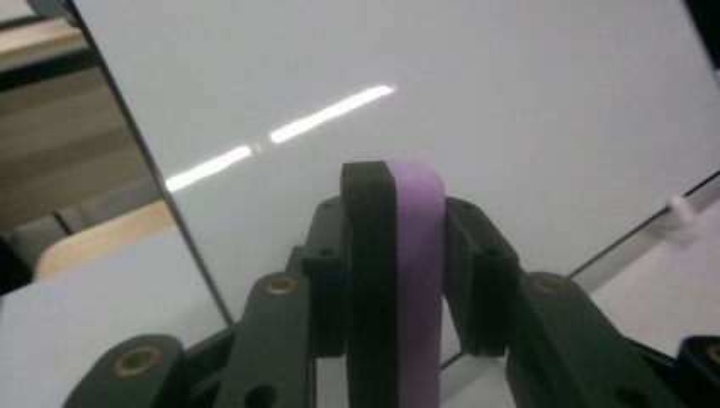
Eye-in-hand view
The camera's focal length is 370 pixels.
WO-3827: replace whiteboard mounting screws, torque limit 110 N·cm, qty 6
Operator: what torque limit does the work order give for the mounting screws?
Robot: The work order gives a torque limit of 110 N·cm.
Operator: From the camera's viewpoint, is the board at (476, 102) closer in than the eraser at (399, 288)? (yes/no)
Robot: No
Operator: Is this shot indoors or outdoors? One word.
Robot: Indoors
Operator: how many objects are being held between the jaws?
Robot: Just one
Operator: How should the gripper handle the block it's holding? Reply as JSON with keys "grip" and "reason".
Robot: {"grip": "light, steady squeeze", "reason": "it looks like soft foam that could compress"}
